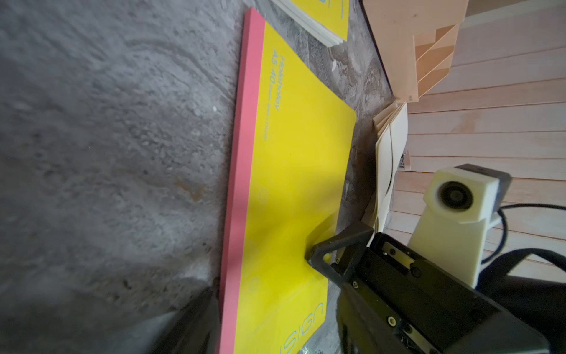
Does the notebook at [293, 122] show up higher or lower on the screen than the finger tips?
The notebook at [293, 122] is higher in the picture.
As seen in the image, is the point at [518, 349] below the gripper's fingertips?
Yes.
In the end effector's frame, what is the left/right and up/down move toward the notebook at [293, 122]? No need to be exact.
Move the gripper 1 centimetre to the right and 6 centimetres up.
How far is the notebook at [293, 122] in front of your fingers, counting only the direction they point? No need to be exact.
Approximately 7 centimetres.
